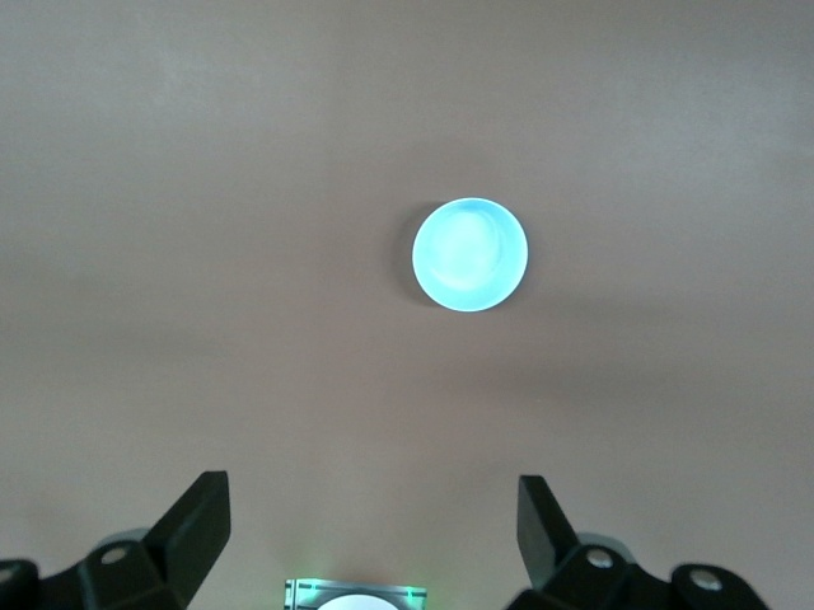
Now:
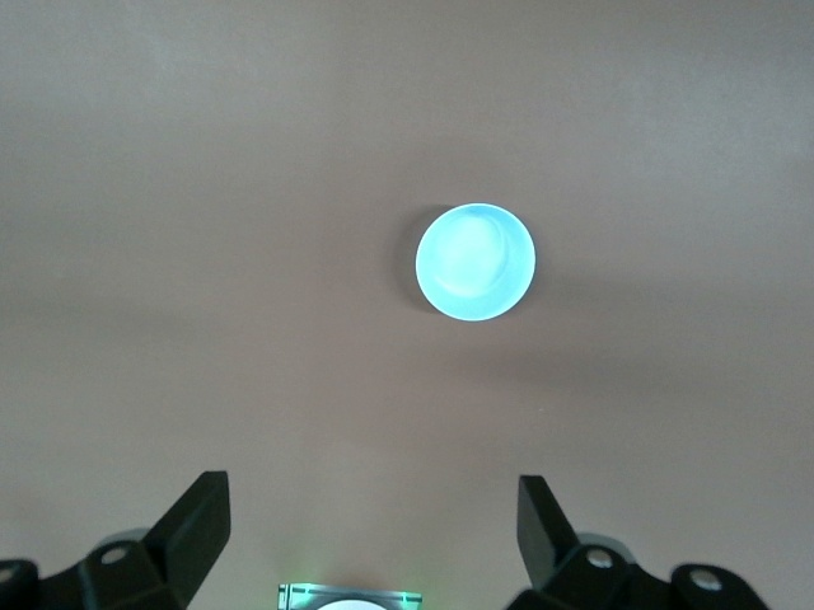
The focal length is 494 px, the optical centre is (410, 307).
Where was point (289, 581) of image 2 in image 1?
[295, 577]
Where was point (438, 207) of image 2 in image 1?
[433, 203]
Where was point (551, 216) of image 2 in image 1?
[542, 211]
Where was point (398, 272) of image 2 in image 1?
[397, 267]
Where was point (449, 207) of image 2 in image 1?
[444, 203]
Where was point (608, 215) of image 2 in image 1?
[597, 208]
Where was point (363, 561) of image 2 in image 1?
[367, 555]
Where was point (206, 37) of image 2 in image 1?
[212, 47]
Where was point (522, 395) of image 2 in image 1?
[519, 387]
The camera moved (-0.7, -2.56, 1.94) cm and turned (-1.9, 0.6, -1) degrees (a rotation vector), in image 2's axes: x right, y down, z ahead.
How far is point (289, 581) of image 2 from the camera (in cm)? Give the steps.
Match in image 1: (295, 577)
Lens distortion: small
With the camera's turn undone = (295, 577) rotated by (1.9, -0.6, 1) degrees = (287, 555)
Parallax in y = 555 - 581 = -26 px
Pixels from centre = 555 - 307 = 248 px
Depth = (focal length * move down - pixels from centre * move ahead) / parallax = (494 * (-2.56) - 248 * 1.94) / (-26) = (-1264.64 - 481.12) / (-26) = -1745.76 / (-26) = 67.1 cm
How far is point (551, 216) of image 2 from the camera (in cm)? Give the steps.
Match in image 1: (542, 211)
Lens distortion: small
With the camera's turn undone = (542, 211) rotated by (1.9, -0.6, 1) degrees = (539, 196)
Parallax in y = 196 - 216 = -20 px
Pixels from centre = 196 - 307 = -111 px
Depth = (focal length * move down - pixels from centre * move ahead) / parallax = (494 * (-2.56) - (-111) * 1.94) / (-20) = (-1264.64 - (-215.34)) / (-20) = -1049.3 / (-20) = 52.5 cm
